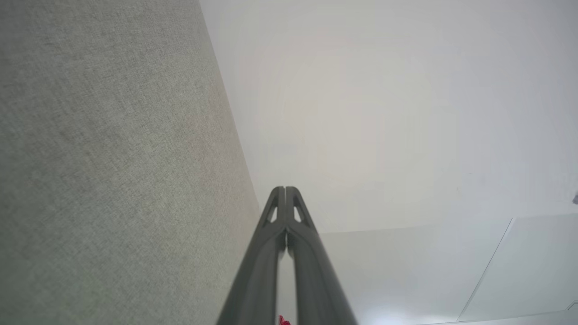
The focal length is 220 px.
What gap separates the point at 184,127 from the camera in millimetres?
217

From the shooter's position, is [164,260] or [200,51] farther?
[200,51]

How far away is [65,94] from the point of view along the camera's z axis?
0.117 metres

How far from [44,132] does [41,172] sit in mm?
21

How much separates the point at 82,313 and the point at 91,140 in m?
0.099

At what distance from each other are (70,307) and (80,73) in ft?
0.432

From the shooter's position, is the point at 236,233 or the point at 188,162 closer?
the point at 188,162

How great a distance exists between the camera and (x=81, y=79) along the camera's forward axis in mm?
126

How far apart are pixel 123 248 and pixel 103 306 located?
1.35 inches

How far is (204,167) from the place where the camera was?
240 mm

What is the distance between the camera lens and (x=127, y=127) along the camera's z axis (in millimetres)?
156

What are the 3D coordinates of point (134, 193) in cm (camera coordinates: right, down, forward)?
(-10.8, 2.8, 15.5)

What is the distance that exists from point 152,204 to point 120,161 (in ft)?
0.136

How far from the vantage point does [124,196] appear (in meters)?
0.147

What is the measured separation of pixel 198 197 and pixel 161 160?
5.8cm

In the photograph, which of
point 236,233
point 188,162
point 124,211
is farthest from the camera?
point 236,233

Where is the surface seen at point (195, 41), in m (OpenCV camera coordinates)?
(-0.109, -0.136, 0.260)

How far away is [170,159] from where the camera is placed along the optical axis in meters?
0.193

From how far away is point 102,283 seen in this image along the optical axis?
0.415 ft

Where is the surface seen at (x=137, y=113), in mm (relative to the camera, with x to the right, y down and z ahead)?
(-114, -31, 165)

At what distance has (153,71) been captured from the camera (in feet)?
0.609

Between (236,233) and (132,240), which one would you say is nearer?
(132,240)

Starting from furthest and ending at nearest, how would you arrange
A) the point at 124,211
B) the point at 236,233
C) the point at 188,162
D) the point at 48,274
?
the point at 236,233
the point at 188,162
the point at 124,211
the point at 48,274
